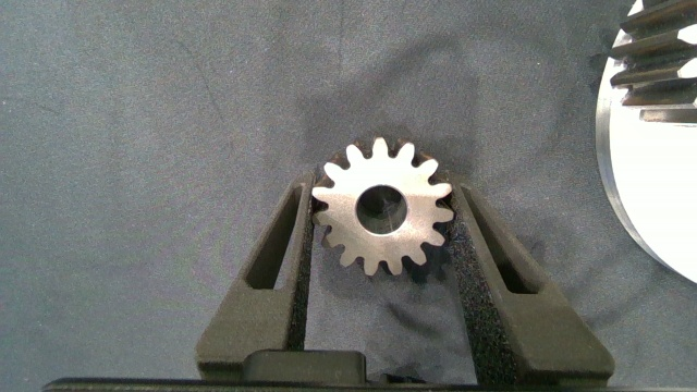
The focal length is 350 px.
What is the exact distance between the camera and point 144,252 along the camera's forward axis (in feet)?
0.470

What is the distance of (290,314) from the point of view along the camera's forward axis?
0.071 meters

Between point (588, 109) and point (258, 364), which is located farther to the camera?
point (588, 109)

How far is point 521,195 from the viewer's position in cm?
12.7

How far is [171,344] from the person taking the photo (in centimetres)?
15.2

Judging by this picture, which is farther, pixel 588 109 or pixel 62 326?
pixel 62 326

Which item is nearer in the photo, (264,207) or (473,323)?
(473,323)

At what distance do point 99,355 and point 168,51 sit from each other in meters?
0.135

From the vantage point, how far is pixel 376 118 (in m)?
0.124

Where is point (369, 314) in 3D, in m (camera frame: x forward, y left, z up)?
(0.143, -0.009, -0.048)

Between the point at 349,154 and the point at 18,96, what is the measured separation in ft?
0.425

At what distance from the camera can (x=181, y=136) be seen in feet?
0.432

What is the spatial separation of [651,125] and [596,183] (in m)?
0.025

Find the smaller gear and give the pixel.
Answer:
(381, 221)

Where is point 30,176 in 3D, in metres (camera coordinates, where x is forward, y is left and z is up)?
(0.139, 0.127, 0.008)

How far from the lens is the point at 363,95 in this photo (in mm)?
123

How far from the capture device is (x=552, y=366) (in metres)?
0.062
